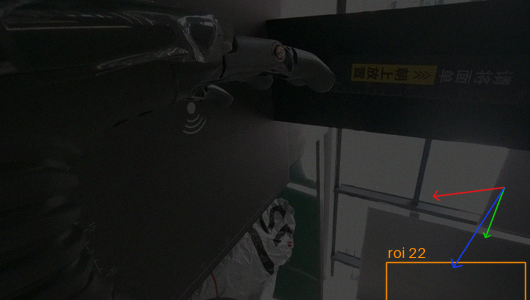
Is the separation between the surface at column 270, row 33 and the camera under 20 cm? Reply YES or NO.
NO
